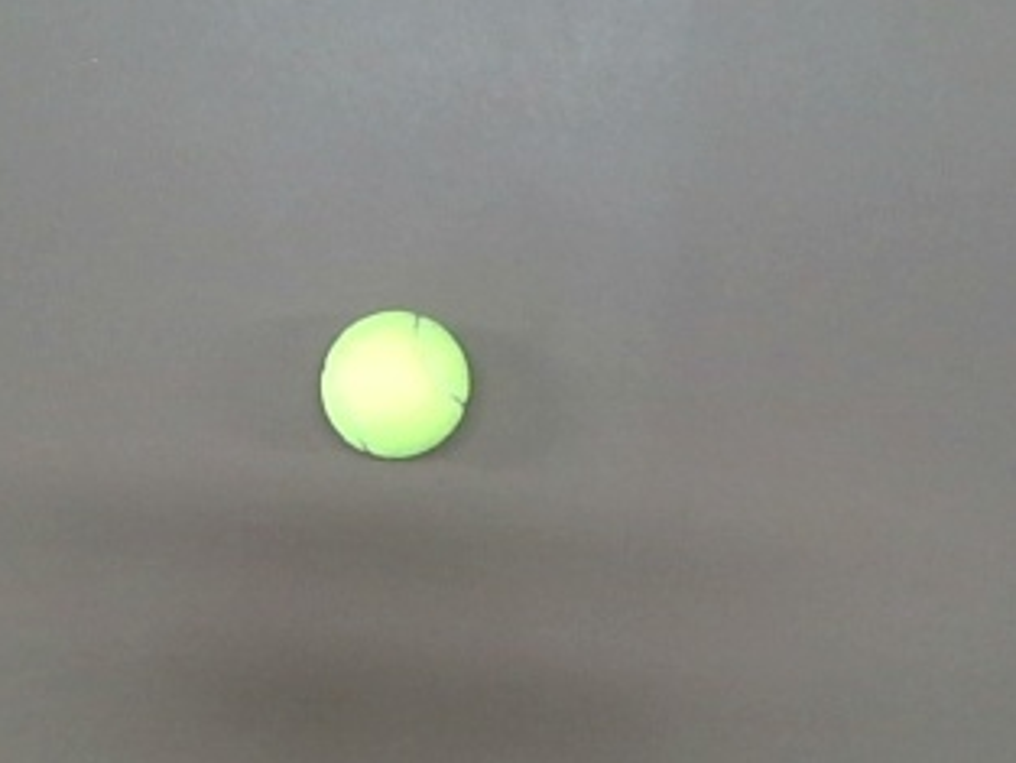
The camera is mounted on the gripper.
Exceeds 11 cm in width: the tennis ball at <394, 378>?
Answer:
Nope.
